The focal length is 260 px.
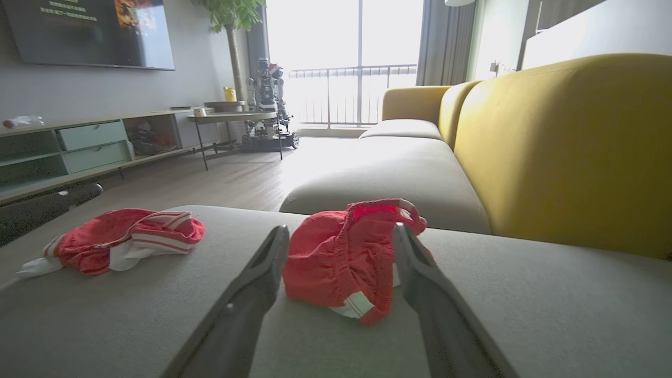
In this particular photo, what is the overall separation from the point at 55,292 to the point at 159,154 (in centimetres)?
235.1

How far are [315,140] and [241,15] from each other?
1717 mm

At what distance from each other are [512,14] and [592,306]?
212.2 cm

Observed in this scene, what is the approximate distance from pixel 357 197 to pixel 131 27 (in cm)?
288.1

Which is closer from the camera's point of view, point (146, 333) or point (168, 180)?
point (146, 333)

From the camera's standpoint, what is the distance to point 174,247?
0.391m

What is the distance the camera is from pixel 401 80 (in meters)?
3.639

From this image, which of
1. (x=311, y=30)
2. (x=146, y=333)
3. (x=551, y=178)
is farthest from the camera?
(x=311, y=30)

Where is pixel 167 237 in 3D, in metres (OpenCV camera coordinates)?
(-0.259, 0.042, 0.393)

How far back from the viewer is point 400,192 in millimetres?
702

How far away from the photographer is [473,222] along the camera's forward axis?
24.44 inches

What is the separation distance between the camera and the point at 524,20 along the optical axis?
55.41 inches

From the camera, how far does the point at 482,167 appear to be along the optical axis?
2.640 feet

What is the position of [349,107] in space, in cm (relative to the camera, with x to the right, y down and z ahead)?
(20.3, -158.8, 399.2)

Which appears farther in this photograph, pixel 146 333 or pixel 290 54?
pixel 290 54

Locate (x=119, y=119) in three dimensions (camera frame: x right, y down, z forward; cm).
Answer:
(-165.5, -69.0, 192.8)

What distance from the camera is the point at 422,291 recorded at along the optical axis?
80 millimetres

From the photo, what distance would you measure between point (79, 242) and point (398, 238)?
0.525 m

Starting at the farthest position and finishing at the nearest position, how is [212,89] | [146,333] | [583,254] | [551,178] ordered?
1. [212,89]
2. [551,178]
3. [583,254]
4. [146,333]

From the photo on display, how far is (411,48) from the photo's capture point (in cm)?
346.3

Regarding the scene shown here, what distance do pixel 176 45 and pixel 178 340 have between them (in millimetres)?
3472

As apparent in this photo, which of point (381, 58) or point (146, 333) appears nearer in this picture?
point (146, 333)

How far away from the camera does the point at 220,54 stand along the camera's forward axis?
10.837 feet
